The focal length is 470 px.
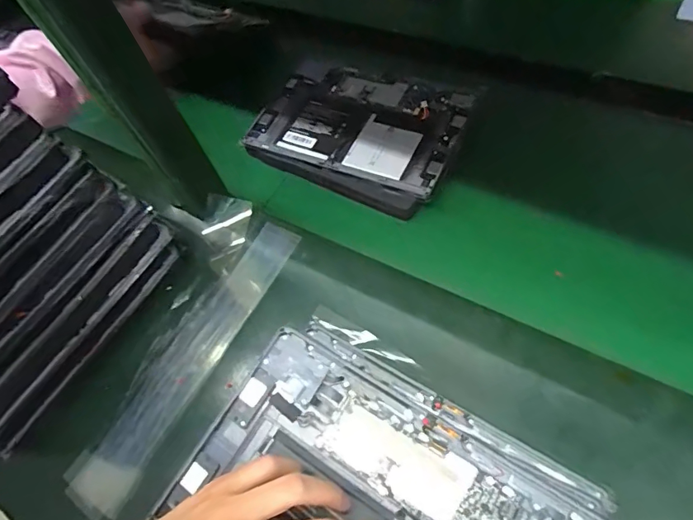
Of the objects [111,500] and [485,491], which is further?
[111,500]

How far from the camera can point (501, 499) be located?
279 mm

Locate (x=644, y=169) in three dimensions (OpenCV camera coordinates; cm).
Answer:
(39.8, -12.0, 62.1)

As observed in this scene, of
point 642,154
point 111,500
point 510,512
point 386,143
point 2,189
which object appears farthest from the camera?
point 642,154

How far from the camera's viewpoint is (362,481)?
298 millimetres

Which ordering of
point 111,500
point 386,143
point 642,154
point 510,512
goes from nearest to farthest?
point 510,512, point 111,500, point 386,143, point 642,154

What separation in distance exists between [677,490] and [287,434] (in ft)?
1.015

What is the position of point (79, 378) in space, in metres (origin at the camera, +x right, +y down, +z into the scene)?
(-0.277, 0.123, 0.483)

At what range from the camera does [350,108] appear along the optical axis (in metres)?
0.586

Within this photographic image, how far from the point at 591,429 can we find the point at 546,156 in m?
0.370

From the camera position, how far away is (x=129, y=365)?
0.522 m

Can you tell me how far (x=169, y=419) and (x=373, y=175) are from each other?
0.332 metres

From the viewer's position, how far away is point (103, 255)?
448 millimetres

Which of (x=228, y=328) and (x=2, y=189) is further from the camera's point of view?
(x=228, y=328)

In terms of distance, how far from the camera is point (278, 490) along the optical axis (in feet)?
0.842

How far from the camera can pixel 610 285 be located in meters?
0.433

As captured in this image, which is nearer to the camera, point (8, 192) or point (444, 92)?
point (8, 192)

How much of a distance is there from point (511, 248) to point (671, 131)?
0.959 feet

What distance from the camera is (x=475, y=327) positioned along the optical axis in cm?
44.4

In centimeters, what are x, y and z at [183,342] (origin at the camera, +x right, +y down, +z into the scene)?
(-17.5, 8.8, 50.0)

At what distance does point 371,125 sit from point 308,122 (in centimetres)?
8.3

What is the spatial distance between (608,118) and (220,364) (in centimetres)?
54.2

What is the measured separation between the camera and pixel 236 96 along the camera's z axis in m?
0.769
